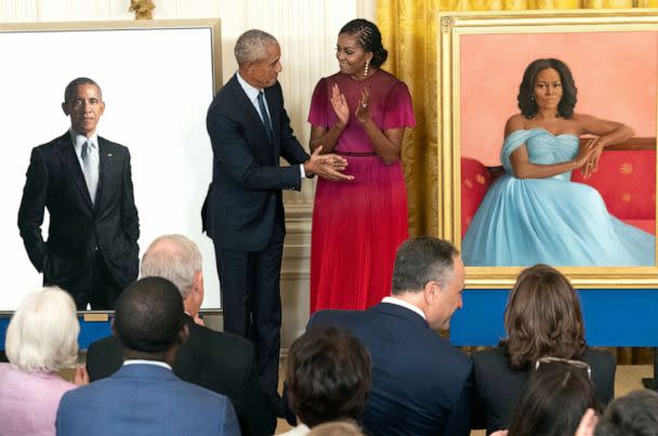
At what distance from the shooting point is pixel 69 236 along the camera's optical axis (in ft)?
41.8

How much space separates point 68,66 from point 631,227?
3.24 metres

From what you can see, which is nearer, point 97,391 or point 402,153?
point 97,391

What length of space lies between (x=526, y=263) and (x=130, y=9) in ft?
10.2

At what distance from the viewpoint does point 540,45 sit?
11953 mm

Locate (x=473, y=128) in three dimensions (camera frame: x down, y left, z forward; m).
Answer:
(-0.48, -0.77, 12.07)

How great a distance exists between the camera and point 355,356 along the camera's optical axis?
5.32 m

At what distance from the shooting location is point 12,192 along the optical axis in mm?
12742

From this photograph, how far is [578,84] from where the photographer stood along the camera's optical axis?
1197 cm

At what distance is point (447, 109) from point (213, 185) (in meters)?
1.35

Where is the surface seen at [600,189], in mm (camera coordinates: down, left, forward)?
(-150, -1444, 12039)

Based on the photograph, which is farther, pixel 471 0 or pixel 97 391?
pixel 471 0

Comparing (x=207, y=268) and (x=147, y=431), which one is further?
(x=207, y=268)

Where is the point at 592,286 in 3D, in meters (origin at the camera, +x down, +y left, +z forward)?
(0.36, -1.39, 11.95)

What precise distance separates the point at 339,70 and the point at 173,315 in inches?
315

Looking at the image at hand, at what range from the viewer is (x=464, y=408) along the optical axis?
6848 mm

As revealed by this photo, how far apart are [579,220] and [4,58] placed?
3.31 metres

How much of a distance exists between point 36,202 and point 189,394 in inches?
288

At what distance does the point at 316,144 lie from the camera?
12.4 meters

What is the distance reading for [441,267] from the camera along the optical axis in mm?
7430

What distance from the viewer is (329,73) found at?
13.7 meters
